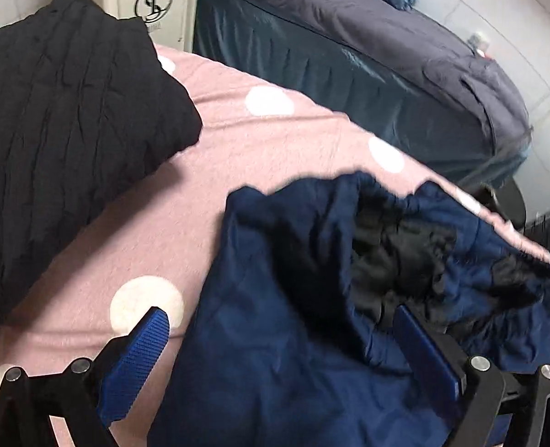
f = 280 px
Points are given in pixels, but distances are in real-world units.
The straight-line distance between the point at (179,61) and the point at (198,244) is 0.328 m.
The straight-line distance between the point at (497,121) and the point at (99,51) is 0.889 m.
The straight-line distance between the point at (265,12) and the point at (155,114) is 1.000 m.
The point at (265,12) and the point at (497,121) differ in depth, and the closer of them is the point at (497,121).
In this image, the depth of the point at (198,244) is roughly 0.281 m.
